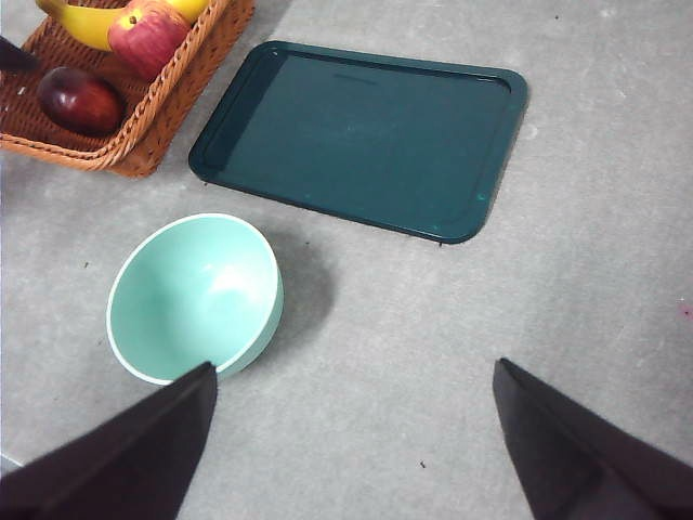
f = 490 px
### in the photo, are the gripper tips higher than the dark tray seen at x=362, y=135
no

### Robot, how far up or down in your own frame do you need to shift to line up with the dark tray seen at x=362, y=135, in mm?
19 millimeters up

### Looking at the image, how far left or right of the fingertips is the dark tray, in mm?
6 millimeters right

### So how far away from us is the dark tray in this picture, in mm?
approx. 414 millimeters

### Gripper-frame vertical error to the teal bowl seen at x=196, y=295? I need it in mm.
94 millimeters down

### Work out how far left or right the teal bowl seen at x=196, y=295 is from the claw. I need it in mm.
125 millimeters left

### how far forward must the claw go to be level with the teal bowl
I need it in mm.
approx. 245 millimeters

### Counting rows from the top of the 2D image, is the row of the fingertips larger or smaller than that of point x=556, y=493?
smaller

